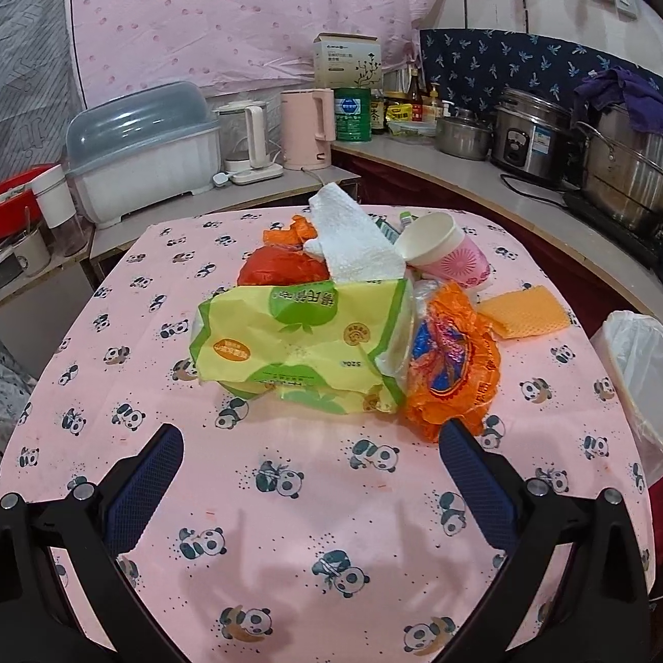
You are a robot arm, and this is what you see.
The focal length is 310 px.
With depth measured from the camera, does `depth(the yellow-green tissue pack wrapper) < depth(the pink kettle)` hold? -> yes
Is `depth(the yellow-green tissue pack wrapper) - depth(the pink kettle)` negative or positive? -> negative
